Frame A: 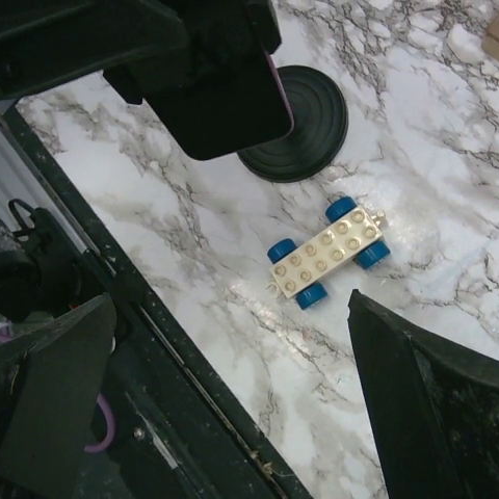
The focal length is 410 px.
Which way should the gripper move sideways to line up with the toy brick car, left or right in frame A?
Right

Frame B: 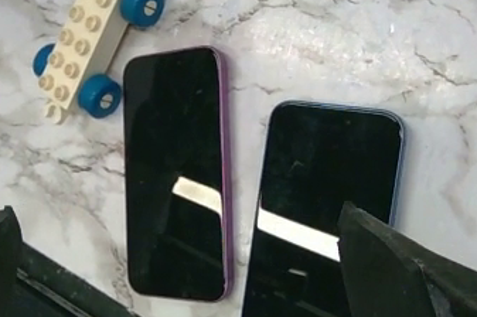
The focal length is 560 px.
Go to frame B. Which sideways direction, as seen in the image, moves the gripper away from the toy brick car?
Right

